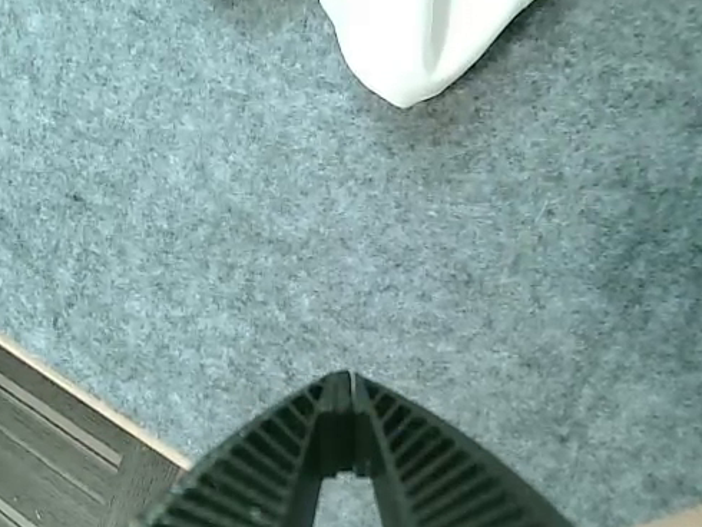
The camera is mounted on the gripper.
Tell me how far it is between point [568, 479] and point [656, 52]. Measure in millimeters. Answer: 139
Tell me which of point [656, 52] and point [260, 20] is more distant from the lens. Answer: point [260, 20]
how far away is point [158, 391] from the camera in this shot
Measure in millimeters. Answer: 279
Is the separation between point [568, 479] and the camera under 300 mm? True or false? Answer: True.
